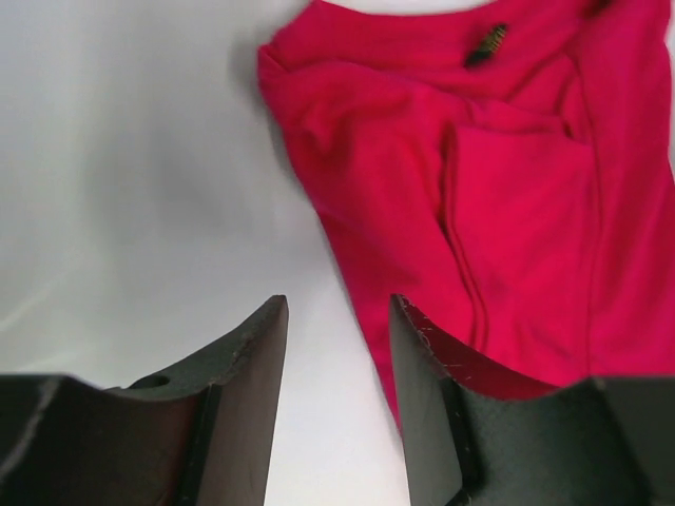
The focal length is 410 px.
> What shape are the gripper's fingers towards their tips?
They taper to narrow, blunt tips.
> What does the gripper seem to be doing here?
It seems to be handling a piece of fabric, perhaps to pick it up or fold it.
> From the wrist camera view, how far is the shirt at (496,211) from the fingertips? Tell me briefly.
93 mm in a straight line.
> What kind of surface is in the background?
A plain white, slightly shiny surface
